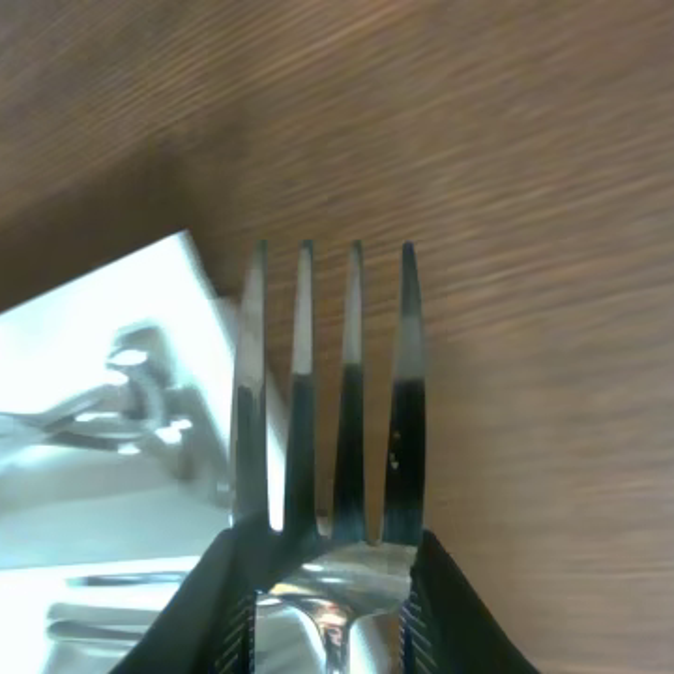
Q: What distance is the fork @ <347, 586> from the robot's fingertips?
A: 0.6 cm
